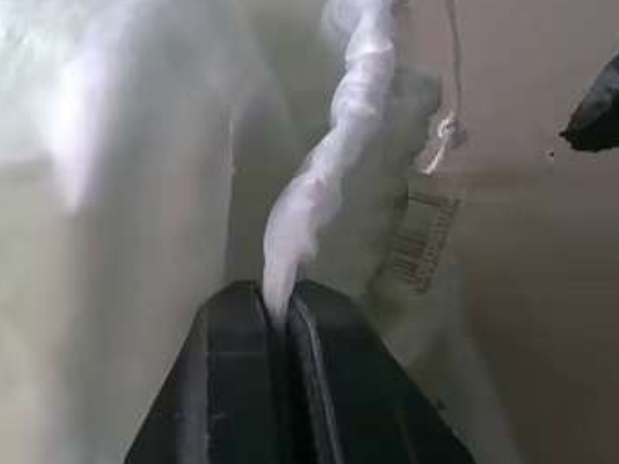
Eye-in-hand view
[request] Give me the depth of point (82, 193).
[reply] The depth is 10.0 cm.
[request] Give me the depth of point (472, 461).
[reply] The depth is 6.5 cm.
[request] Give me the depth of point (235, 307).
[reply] The depth is 8.1 cm.
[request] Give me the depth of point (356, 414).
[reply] The depth is 6.6 cm.
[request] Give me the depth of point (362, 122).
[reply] The depth is 10.0 cm.
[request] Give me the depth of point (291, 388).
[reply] The depth is 7.3 cm.
